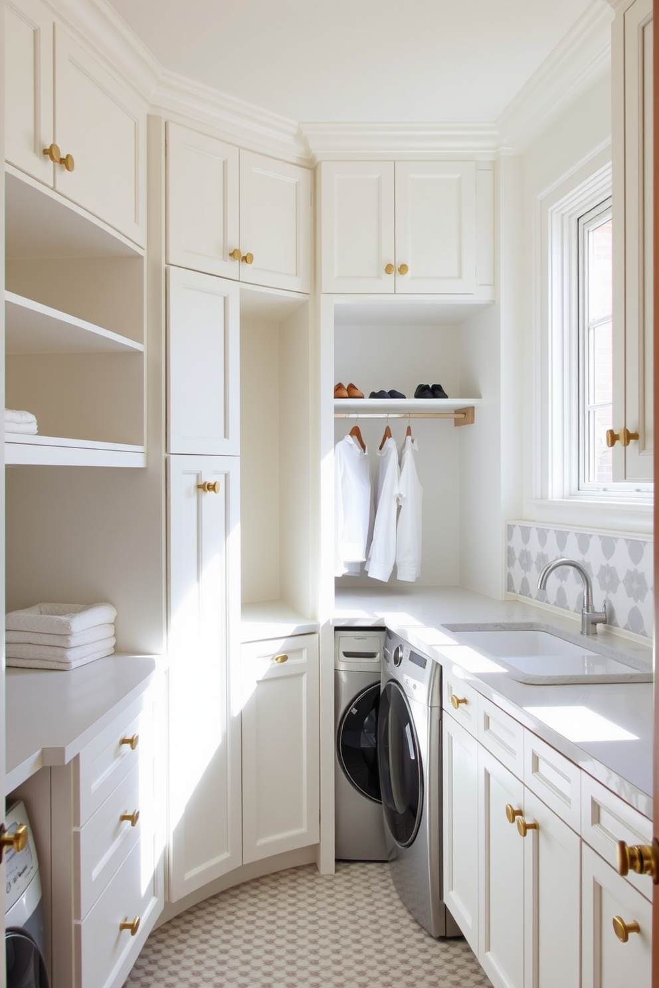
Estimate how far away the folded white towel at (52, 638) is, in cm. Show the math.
Edge pixels: (6, 641), (114, 633)
Real size ≈ 31.4 cm
Apparent size = √((114 - 6)² + (641 - 633)²) = 108 px
Focal length ≈ 740 px
Depth = focal length · real size / apparent size = 740 · 31.4 / 108 = 215.1 cm
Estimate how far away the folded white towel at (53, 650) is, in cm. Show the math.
Edge pixels: (6, 655), (112, 647)
Real size ≈ 31.0 cm
Apparent size = √((112 - 6)² + (655 - 647)²) = 106 px
Depth = focal length · real size / apparent size = 740 · 31.0 / 106 = 216.4 cm
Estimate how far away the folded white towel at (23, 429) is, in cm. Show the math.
Edge pixels: (4, 428), (38, 428)
Real size ≈ 7.6 cm
Apparent size = 38 - 4 = 34 px
Depth = focal length · real size / apparent size = 740 · 7.6 / 34 = 165.4 cm
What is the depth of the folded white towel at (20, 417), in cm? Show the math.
Edge pixels: (4, 415), (36, 418)
Real size ≈ 7.1 cm
Apparent size = √((36 - 4)² + (418 - 415)²) = 32 px
Depth = focal length · real size / apparent size = 740 · 7.1 / 32 = 164.2 cm
